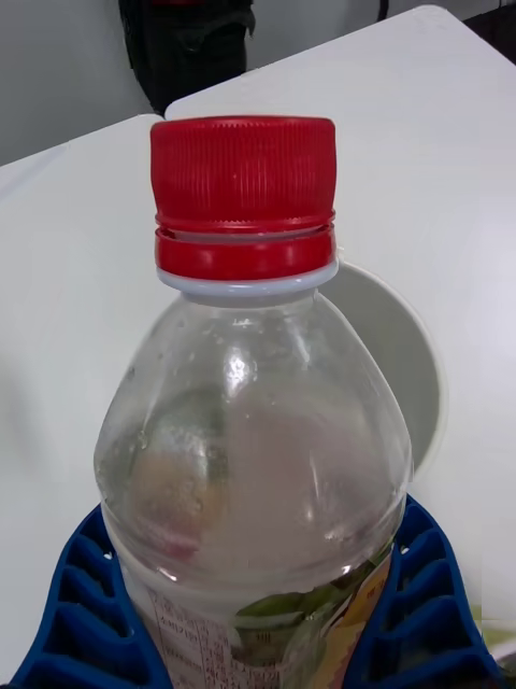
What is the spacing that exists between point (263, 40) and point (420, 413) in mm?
1427

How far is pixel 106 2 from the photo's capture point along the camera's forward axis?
1048mm

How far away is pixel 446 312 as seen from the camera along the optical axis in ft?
1.808

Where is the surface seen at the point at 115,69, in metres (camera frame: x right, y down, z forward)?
(-0.387, -0.781, 1.171)

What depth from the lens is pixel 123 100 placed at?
4.089 ft

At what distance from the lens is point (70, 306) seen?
0.572m

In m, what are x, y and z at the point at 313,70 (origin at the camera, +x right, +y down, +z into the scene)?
(0.109, -0.503, 0.759)

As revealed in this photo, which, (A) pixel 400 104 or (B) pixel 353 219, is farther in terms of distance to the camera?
(A) pixel 400 104

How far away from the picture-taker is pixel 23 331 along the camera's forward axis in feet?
1.826

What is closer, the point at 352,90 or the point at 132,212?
the point at 132,212

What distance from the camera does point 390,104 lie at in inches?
28.18

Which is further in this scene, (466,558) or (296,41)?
(296,41)

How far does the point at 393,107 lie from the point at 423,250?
29.9 cm

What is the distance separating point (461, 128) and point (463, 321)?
1.190 ft

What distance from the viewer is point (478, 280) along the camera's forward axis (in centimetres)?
57.0

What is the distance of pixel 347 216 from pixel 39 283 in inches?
17.73

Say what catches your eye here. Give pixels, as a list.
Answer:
- red cap (243, 194)

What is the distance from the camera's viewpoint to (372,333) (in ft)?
1.180
